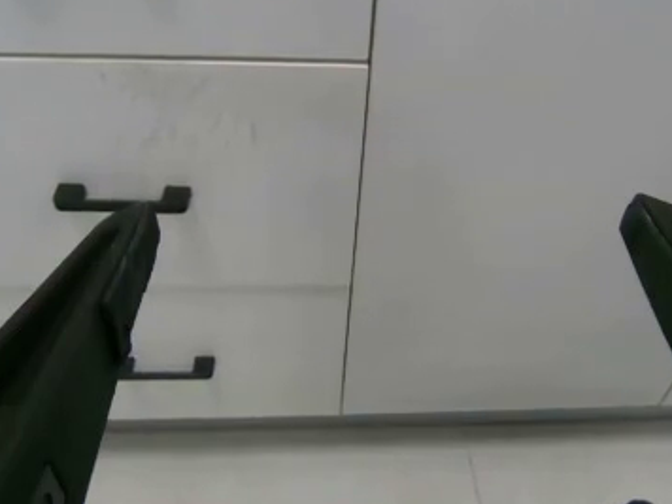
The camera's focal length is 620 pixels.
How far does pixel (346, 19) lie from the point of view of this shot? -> 408mm.
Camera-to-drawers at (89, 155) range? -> 470mm.
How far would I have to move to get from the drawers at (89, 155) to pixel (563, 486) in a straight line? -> 654mm.
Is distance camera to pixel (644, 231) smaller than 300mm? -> Yes.
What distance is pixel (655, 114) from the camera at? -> 464mm.
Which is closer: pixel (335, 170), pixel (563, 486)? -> Pixel (335, 170).
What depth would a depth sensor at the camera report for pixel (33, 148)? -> 467mm.
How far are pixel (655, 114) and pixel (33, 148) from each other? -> 470mm.
